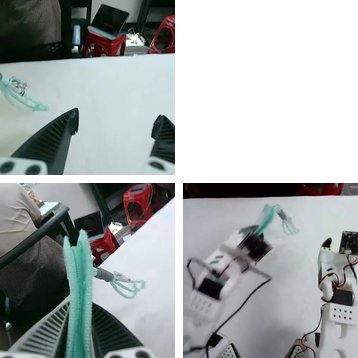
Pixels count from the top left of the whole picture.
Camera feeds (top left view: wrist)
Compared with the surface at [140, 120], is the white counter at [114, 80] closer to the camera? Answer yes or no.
No
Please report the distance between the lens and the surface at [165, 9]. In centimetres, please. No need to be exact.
Looks like 213 cm.
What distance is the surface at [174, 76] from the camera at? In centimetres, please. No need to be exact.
45 cm, roughly.
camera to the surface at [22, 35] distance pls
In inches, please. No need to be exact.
It's 21 in away.
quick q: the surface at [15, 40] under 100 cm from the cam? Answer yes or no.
Yes
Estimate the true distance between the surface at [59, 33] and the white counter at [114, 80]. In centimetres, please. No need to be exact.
Close to 31 cm.
